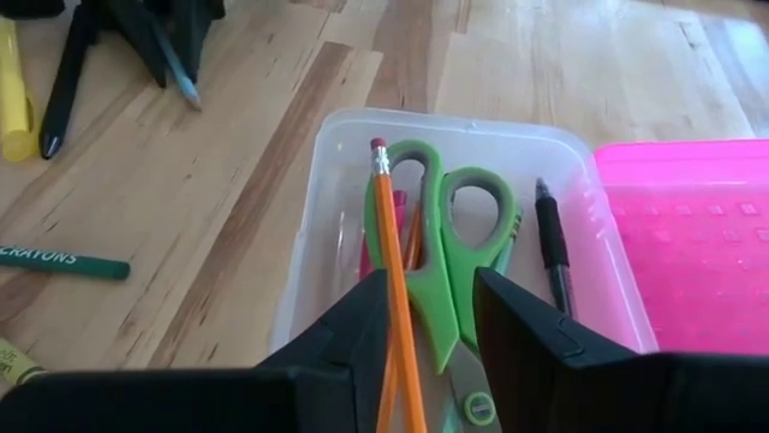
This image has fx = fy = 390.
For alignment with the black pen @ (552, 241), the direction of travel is right.
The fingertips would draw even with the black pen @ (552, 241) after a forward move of 3 inches.
